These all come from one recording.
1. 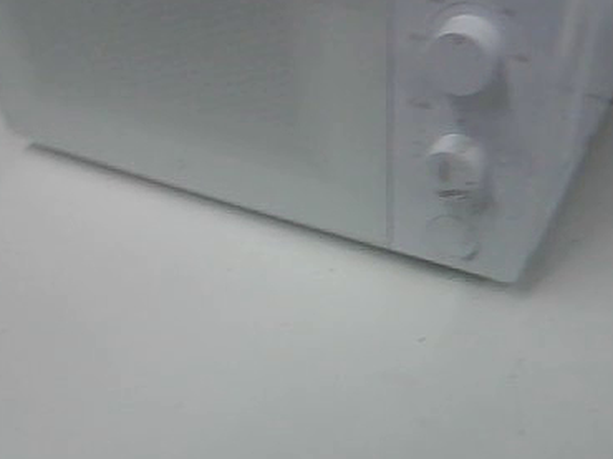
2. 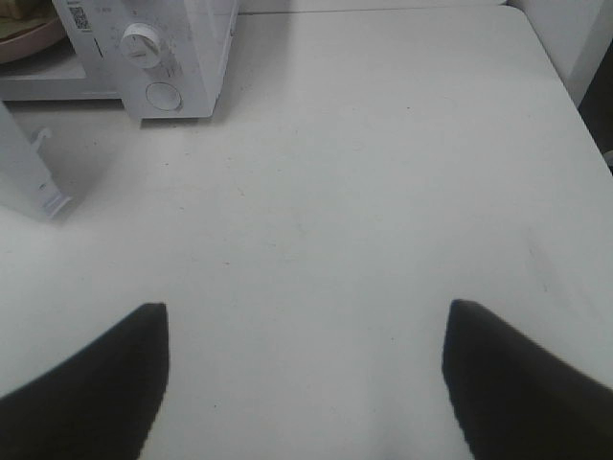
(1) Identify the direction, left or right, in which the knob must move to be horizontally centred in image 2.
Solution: right
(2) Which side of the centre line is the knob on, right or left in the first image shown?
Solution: right
